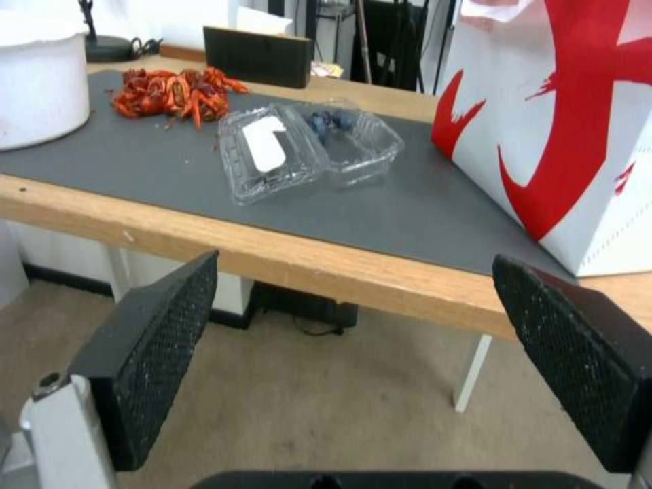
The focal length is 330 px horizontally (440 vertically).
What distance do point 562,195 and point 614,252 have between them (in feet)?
0.193

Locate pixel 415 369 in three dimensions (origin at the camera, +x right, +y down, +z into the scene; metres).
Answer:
(0.327, 0.347, 1.231)

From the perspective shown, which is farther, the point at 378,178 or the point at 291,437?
the point at 291,437

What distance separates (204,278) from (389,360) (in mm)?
1214

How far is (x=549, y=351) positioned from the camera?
0.091 meters

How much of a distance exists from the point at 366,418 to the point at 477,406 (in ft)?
1.333

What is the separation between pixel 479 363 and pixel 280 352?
678 millimetres

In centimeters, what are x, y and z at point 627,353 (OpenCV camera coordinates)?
(6.5, 1.7, 7.1)

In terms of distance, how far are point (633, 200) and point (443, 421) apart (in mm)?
947

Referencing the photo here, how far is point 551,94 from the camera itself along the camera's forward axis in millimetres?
319

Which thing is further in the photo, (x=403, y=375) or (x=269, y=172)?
(x=403, y=375)

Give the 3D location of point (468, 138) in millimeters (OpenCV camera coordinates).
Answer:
(189, -108, 439)

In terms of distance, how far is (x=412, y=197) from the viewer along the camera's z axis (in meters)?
0.404

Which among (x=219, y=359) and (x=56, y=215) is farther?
(x=219, y=359)

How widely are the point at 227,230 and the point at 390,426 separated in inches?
36.30

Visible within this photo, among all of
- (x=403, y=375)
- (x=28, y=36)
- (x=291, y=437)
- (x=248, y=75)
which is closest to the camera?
(x=28, y=36)

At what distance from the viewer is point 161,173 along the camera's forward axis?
385mm

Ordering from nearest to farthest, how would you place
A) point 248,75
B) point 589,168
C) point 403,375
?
point 589,168, point 248,75, point 403,375

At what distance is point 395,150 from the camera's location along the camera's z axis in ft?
1.311

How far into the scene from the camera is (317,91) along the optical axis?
0.742 m

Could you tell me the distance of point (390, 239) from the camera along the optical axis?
13.06 inches

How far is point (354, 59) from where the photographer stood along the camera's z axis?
263.9 centimetres

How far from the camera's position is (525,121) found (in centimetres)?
34.8
